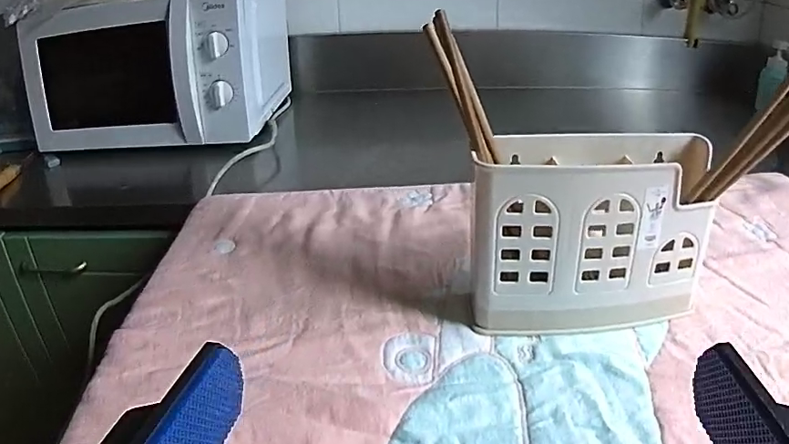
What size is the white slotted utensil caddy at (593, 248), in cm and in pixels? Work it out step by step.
Actual size ≈ 15.5 cm
Opposite edges: (592, 134), (594, 329)
Size in pixels = √((594 − 592)² + (329 − 134)²) = 195 px
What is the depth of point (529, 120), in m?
0.98
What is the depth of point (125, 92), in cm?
76.8
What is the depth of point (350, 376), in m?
0.38
